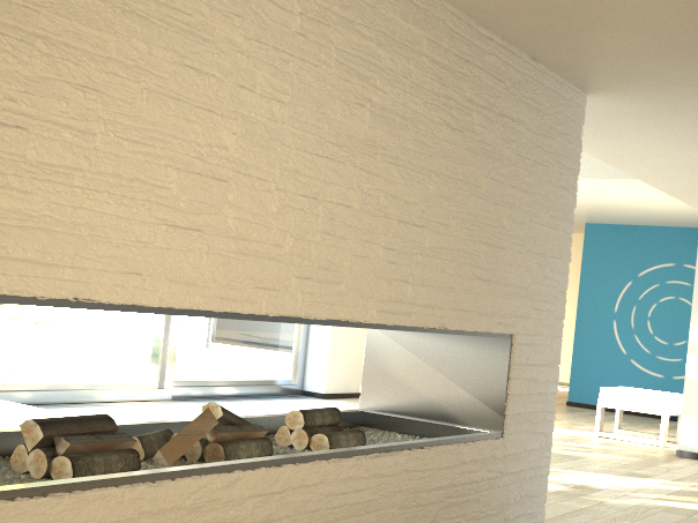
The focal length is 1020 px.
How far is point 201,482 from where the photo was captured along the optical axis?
2531 millimetres

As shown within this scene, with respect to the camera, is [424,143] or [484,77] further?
[484,77]

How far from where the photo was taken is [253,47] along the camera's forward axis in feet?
8.54

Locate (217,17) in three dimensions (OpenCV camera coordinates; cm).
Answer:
(-31, -58, 248)

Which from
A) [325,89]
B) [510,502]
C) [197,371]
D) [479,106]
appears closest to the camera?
[325,89]

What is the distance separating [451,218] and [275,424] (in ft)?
3.39

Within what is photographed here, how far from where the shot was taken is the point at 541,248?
4164 millimetres

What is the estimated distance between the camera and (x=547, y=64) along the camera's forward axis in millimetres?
4041

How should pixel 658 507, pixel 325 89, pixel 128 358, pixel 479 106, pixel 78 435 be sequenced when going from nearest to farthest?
pixel 78 435 < pixel 325 89 < pixel 479 106 < pixel 658 507 < pixel 128 358

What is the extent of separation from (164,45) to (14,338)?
5.25 metres

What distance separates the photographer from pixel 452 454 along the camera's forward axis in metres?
3.64

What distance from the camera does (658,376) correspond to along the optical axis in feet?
37.9

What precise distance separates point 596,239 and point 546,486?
26.6 feet

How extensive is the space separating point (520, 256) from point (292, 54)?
1605mm

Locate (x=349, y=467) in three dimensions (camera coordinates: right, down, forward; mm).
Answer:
(2, 623, 3084)

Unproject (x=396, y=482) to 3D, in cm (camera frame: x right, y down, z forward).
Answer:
(16, 72, 333)

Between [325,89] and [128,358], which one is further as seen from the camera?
[128,358]

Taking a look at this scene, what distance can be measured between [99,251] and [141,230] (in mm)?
131

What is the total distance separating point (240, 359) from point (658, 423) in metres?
4.70

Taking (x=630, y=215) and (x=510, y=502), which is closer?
(x=510, y=502)

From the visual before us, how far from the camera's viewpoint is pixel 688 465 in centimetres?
748

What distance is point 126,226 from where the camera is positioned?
2.28 meters

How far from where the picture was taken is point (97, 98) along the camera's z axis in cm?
219
